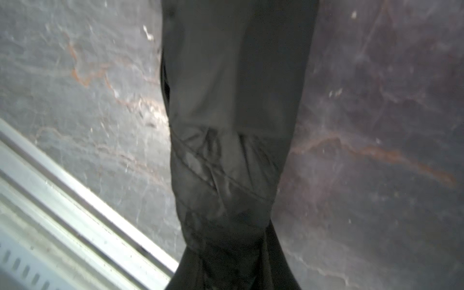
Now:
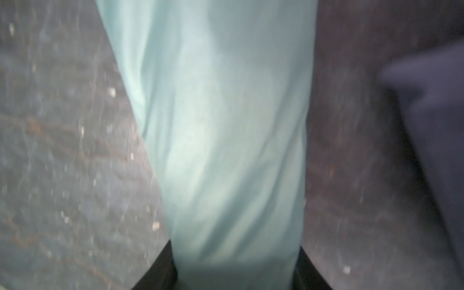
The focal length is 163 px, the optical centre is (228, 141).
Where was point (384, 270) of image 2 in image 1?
out of view
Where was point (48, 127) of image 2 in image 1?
out of view
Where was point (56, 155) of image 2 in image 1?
out of view
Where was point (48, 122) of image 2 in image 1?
out of view
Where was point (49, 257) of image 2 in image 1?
[116, 98]
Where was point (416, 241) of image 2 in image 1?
out of view
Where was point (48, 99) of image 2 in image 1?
out of view
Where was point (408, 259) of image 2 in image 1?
out of view
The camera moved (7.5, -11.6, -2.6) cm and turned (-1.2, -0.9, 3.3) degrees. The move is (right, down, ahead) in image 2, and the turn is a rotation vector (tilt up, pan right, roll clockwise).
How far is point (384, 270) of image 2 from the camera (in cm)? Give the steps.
In image 1: out of view, so can't triangulate
Depth ≈ 10.3 cm
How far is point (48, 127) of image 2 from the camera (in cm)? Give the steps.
In image 1: out of view, so can't triangulate
Depth ≈ 11.1 cm
